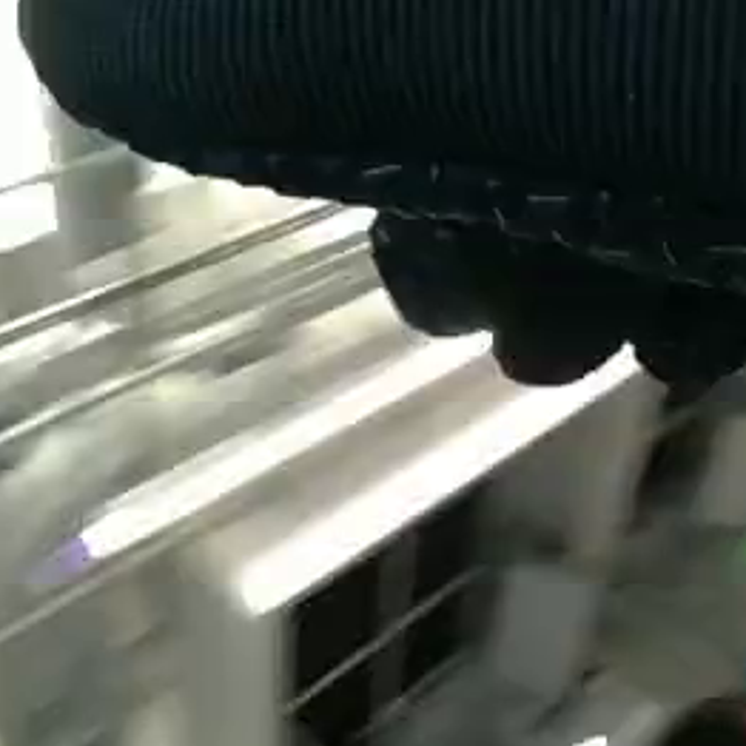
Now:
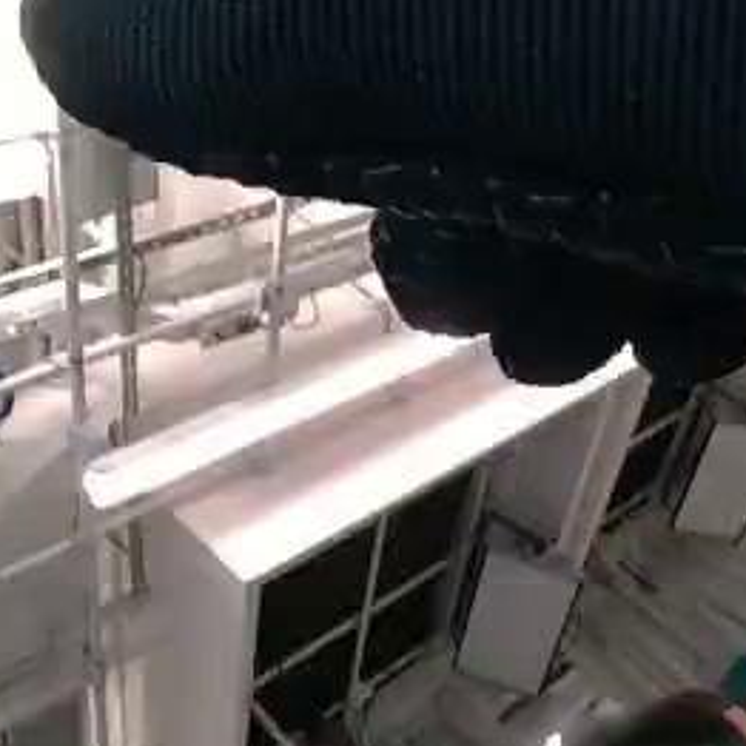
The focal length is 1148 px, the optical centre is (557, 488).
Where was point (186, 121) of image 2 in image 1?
on the gripper
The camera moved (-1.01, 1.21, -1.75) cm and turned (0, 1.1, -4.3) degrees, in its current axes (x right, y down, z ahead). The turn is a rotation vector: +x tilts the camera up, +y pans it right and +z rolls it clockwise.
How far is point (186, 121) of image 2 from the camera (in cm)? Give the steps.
In image 1: it moves with the camera, so can't triangulate
Estimated depth ≈ 8.2 cm
